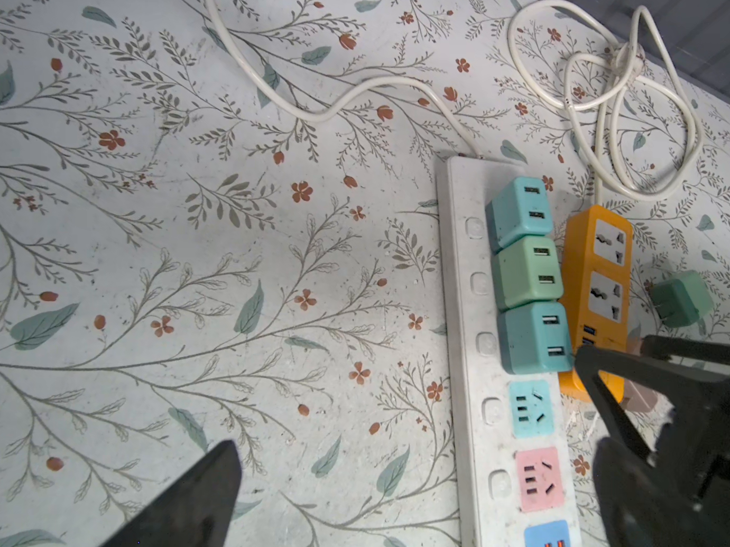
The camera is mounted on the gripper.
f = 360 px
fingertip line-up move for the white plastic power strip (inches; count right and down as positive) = 1.8, -0.3
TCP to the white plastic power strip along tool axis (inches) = 8.8
